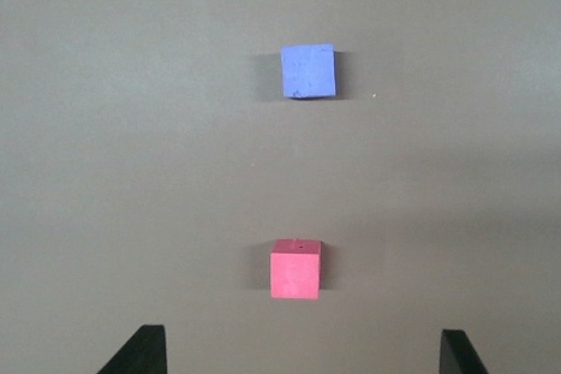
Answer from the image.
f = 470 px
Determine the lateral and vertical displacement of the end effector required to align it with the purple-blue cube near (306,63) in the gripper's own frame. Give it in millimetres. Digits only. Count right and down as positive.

-21, -164

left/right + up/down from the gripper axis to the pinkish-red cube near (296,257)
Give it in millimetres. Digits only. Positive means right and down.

-36, 72

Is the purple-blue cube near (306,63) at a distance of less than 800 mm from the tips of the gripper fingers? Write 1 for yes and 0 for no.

1

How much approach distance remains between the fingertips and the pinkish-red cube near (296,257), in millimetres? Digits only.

412

